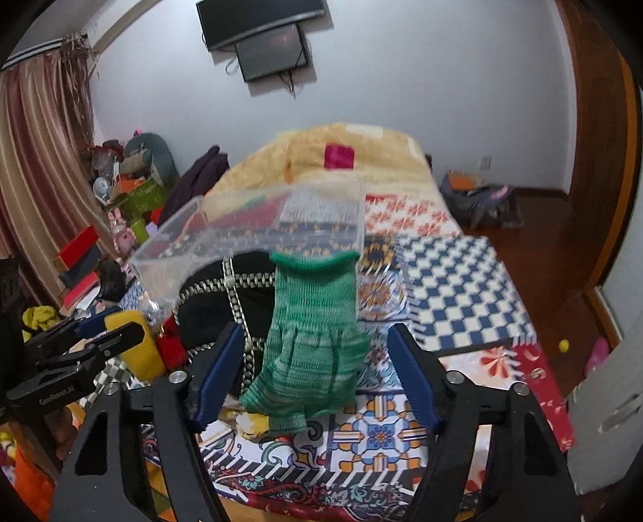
- how far apart the black cap near (225, 304) and the surface at (258, 206)
[a] 9.3 inches [b] 42.2 inches [c] 19.8 inches
- a
- How far does the surface at (499, 354) sit from the green glove near (313, 333)?
[a] 9.2 inches [b] 6.3 inches
- b
- Say the depth of the black cap near (225, 304).
[a] 1.6 inches [b] 6.1 inches [c] 0.9 inches [d] 3.2 inches
- b
- Which of the green glove near (313, 333) and the surface at (499, 354) is the camera farther from?
[a] the surface at (499, 354) [b] the green glove near (313, 333)
- a
- Give the depth of the surface at (336, 67) relative to the camera.
[a] 66.3 inches [b] 41.1 inches
- b
